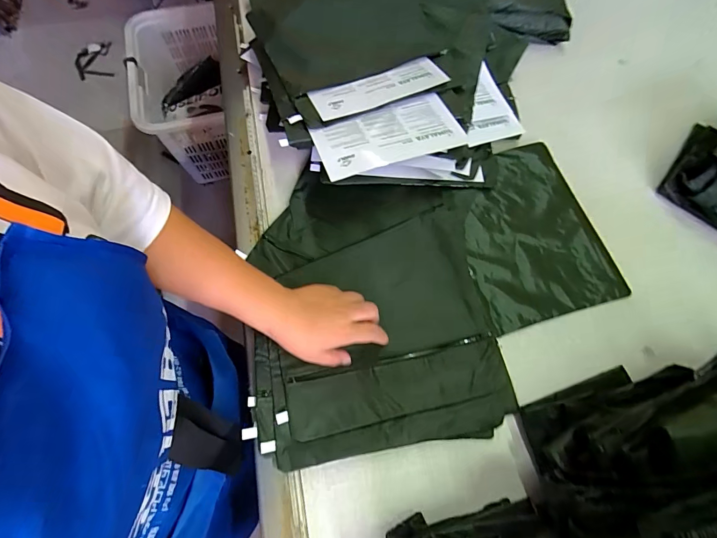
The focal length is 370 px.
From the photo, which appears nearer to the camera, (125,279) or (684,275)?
(125,279)

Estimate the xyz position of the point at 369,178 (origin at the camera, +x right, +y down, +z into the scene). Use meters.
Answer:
(0.016, -0.137, 0.544)

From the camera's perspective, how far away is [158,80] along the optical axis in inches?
54.14

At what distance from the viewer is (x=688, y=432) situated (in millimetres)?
316

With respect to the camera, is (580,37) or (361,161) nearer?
(361,161)

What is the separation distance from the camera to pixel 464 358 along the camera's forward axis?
45.7 cm

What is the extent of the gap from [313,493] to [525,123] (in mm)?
632

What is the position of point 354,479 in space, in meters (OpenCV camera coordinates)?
(-0.005, 0.237, 0.422)

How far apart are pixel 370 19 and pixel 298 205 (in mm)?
472

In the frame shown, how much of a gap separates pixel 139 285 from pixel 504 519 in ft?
1.248

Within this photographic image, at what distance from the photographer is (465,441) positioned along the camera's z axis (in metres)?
0.440

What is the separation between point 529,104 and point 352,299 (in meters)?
0.487

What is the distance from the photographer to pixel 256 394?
43.9 cm

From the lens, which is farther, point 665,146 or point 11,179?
point 665,146

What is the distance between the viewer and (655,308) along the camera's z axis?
50.7 cm

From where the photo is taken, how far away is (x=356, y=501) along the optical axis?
1.363ft

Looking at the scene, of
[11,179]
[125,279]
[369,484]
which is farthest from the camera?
[369,484]

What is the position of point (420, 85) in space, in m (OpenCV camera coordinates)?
(0.096, -0.287, 0.566)

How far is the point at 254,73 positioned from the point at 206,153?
2.582 feet

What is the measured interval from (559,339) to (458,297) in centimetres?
14.1

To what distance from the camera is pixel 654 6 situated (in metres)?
0.828

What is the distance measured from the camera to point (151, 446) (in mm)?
234

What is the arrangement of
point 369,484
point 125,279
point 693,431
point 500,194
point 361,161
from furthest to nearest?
point 500,194 → point 361,161 → point 369,484 → point 693,431 → point 125,279
